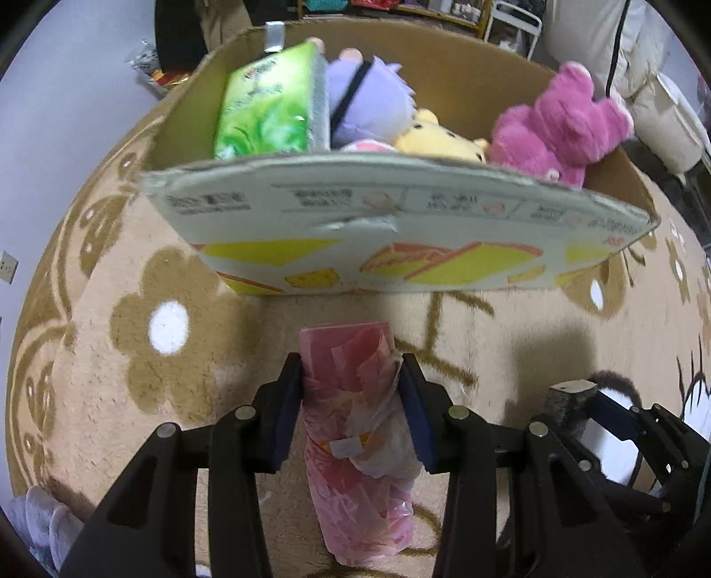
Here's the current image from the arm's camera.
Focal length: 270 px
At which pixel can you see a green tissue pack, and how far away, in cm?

[267, 107], 9.5 centimeters

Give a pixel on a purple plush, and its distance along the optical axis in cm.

[369, 98], 12.7 centimeters

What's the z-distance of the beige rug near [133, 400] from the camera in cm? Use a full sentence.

The beige rug near [133, 400] has a depth from the camera of 12.7 centimeters.

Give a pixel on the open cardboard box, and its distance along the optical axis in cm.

[400, 222], 8.9 centimeters

